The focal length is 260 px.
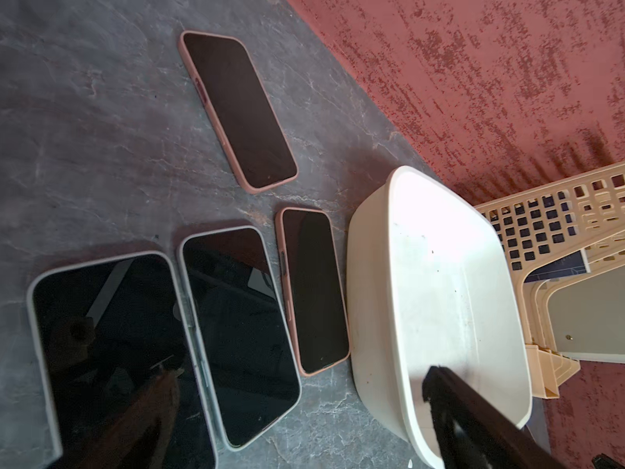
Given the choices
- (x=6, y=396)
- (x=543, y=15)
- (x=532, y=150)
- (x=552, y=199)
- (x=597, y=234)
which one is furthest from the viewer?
(x=532, y=150)

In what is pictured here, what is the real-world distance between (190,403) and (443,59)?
1.680 ft

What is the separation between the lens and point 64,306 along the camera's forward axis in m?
0.14

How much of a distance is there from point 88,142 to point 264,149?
0.460ft

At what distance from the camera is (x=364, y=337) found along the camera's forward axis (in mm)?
257

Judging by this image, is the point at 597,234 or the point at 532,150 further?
the point at 532,150

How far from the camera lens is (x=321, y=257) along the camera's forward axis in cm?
28.3

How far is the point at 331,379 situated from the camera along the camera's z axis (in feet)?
0.87

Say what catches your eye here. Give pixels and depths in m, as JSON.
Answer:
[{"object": "storage box", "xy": [438, 284], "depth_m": 0.454}]

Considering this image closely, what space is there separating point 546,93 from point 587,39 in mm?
73

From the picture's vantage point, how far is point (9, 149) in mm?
147

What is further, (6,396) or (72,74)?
(72,74)

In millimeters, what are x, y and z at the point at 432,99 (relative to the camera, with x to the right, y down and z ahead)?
(207, -220, 463)

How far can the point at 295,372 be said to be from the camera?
0.23m

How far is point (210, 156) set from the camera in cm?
23.3

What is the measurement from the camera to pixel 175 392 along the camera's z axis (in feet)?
0.32

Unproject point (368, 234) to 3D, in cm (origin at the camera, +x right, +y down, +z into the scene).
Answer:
(5.9, 0.0, 28.1)

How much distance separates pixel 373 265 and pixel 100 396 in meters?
0.22
